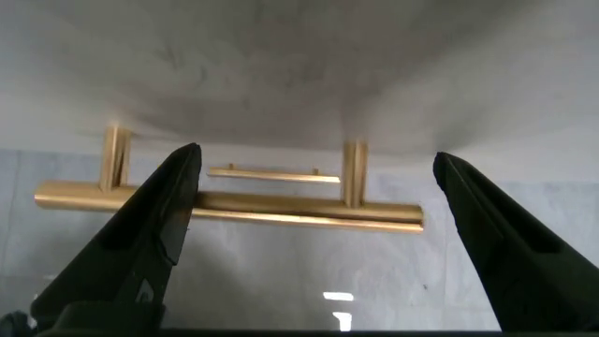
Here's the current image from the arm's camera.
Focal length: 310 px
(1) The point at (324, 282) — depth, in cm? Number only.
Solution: 52.7
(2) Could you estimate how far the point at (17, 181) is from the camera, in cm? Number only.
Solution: 53.7
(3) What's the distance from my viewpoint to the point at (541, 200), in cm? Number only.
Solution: 53.2
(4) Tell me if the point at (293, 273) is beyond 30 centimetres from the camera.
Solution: yes
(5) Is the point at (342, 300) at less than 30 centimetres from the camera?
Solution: no
